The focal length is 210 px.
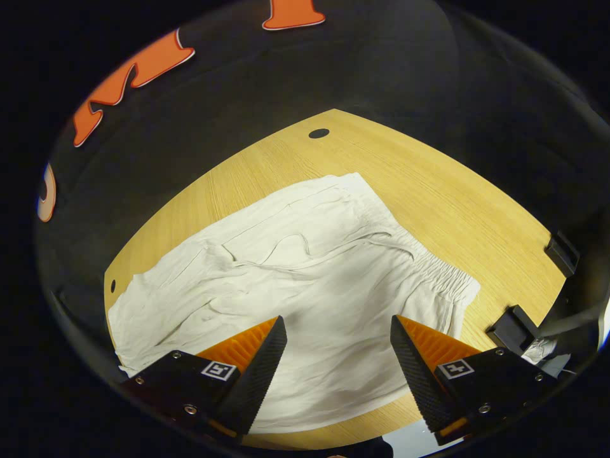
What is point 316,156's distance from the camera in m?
0.40

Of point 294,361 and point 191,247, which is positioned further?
point 191,247

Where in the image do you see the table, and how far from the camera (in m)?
[448, 196], 0.248 m

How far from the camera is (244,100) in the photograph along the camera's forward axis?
385 millimetres

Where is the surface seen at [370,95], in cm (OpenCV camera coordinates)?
(18.9, -49.1, 49.9)

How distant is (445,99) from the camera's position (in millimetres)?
386

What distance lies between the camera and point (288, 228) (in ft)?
0.99

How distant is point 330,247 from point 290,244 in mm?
59

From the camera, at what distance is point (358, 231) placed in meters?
0.26

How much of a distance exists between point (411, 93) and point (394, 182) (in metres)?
0.47

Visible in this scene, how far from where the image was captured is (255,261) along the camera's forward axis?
285 mm

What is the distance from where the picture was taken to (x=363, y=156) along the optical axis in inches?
14.10

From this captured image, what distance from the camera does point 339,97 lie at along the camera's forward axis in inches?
19.13

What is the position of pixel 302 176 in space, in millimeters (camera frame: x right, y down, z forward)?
(-7, -112, 374)

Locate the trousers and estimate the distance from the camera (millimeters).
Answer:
(308, 280), 241 millimeters

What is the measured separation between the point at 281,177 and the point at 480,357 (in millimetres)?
409

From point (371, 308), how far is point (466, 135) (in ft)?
2.26

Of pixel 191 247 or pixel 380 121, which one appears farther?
pixel 380 121

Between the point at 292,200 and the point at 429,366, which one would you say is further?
the point at 292,200
